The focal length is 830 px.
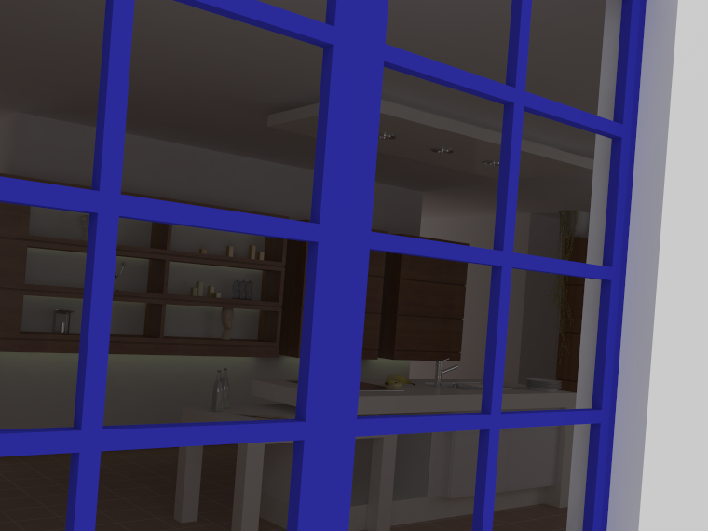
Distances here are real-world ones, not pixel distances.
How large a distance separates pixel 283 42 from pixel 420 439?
8.12 feet

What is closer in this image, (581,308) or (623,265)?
(623,265)

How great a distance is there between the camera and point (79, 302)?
625 cm

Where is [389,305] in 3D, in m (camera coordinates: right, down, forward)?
(0.34, 0.38, 7.91)

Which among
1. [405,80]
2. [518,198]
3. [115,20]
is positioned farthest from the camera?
[518,198]

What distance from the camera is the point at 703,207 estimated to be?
2021mm

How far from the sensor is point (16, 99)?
5.62 m

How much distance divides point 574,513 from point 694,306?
23.3 inches

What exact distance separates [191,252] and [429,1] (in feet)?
12.2

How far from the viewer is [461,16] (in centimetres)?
338

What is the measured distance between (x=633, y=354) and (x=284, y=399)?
3074 millimetres

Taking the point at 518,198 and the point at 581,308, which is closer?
the point at 581,308

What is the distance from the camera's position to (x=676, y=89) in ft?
6.35

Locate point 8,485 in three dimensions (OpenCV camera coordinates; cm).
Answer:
(-217, 138, 518)

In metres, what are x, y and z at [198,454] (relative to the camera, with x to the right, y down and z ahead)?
(-0.88, 1.07, 4.68)

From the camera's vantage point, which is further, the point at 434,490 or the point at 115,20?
the point at 434,490

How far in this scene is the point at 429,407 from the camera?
4.86m

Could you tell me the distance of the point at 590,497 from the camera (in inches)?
75.5

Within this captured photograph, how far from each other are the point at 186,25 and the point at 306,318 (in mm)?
2723

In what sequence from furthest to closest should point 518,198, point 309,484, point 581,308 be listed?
point 518,198, point 581,308, point 309,484

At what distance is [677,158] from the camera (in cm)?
194

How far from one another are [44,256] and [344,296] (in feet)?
16.9

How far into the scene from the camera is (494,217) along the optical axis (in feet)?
32.8
